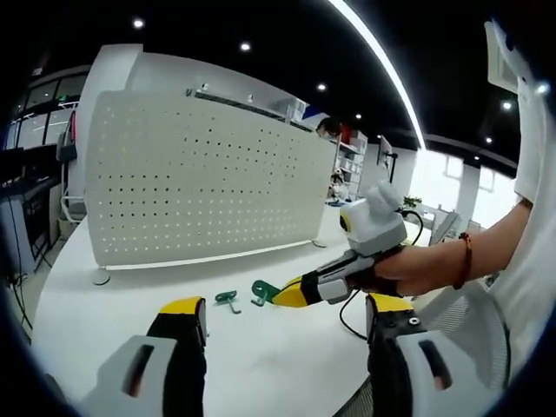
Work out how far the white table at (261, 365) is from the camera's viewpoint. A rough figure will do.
19 cm
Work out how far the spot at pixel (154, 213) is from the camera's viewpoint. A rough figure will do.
31 cm
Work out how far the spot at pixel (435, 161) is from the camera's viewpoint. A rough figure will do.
395 cm
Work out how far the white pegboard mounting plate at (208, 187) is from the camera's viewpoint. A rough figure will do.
38 cm
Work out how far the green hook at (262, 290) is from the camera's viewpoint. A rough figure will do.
22 cm
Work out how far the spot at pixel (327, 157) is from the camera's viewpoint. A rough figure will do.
60 cm
